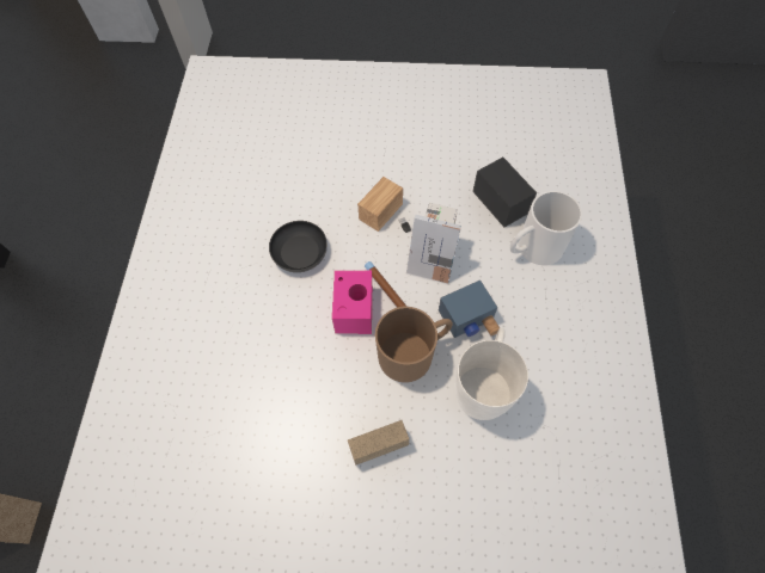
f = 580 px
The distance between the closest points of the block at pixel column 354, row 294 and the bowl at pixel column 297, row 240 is 0.05 metres.
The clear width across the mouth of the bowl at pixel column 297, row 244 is 0.10 metres.
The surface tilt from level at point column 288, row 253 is 0 deg.
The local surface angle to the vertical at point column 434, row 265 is 17 deg.
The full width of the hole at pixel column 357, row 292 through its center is 0.03 metres.
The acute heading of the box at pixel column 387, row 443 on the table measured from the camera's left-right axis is 20 deg.
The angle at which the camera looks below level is 63 deg.
